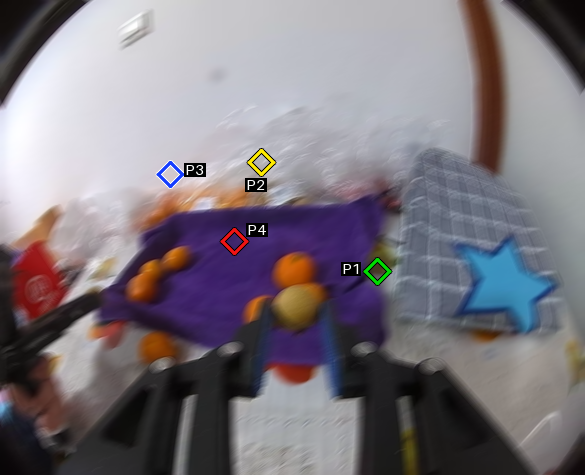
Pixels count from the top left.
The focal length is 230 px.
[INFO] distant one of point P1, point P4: point P4
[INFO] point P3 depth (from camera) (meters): 0.48
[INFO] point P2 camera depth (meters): 0.41
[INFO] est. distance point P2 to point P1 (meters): 0.30
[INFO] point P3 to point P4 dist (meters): 0.32
